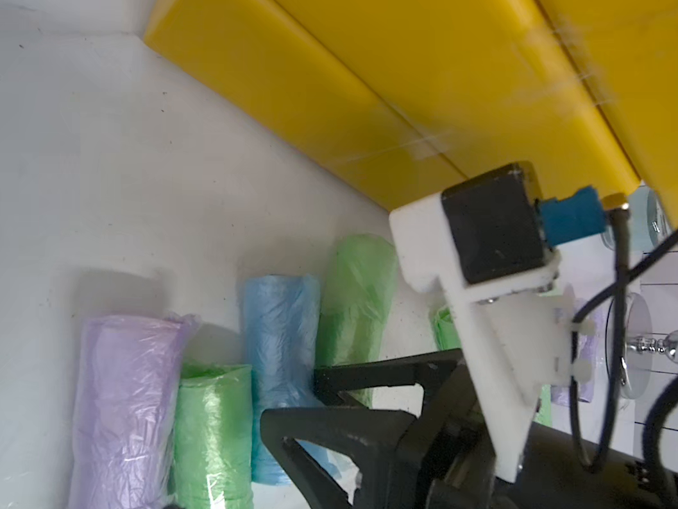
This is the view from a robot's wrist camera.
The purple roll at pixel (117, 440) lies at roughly 160 millimetres from the camera.
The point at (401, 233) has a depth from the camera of 143 millimetres.
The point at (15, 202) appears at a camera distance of 163 millimetres.
